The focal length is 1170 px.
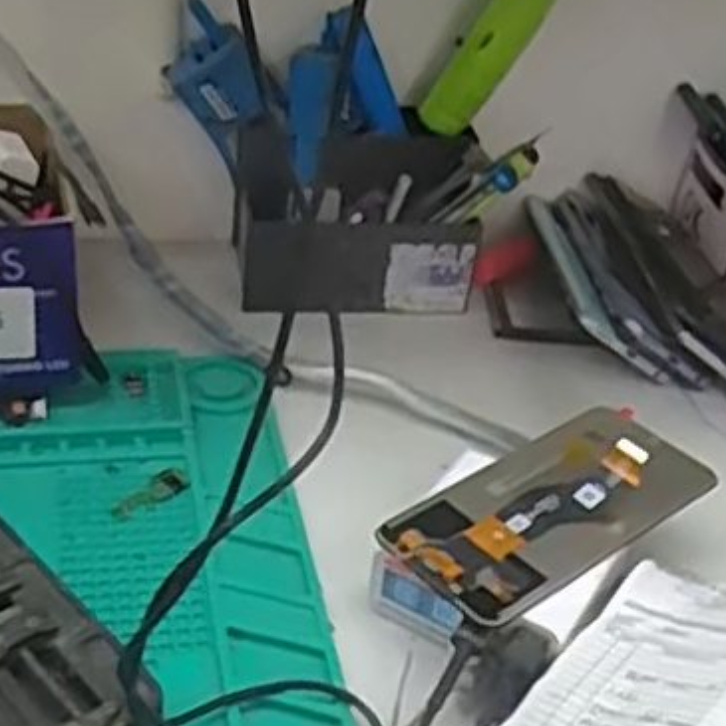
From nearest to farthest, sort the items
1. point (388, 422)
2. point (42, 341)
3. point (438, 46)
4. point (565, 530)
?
1. point (565, 530)
2. point (42, 341)
3. point (388, 422)
4. point (438, 46)

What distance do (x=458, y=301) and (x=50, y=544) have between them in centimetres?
31.0

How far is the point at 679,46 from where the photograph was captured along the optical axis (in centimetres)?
74.2

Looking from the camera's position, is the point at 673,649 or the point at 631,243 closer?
the point at 673,649

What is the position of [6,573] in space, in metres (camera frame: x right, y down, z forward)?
(-0.150, 0.089, 0.483)

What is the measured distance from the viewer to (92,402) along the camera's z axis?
618 millimetres

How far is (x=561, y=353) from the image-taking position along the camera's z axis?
2.364 ft

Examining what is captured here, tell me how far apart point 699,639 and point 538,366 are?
0.891 feet

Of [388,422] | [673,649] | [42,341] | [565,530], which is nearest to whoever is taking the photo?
[673,649]

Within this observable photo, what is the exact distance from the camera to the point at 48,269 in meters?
0.565

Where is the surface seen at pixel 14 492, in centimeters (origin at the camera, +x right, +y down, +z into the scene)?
(-16.7, 6.2, 55.2)

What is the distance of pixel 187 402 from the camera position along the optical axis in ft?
2.026

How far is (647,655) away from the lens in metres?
0.473

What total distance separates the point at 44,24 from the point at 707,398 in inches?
16.73

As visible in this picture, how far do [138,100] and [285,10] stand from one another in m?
0.111

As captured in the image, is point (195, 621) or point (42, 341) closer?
point (195, 621)

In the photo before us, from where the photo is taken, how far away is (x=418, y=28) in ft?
2.285

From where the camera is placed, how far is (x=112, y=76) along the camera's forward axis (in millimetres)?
689

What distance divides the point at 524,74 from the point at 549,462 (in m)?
0.264

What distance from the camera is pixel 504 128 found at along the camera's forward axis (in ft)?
2.411

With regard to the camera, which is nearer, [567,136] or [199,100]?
[199,100]

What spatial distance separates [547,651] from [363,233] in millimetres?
298

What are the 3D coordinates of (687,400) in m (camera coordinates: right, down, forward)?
(0.187, 0.022, 0.692)
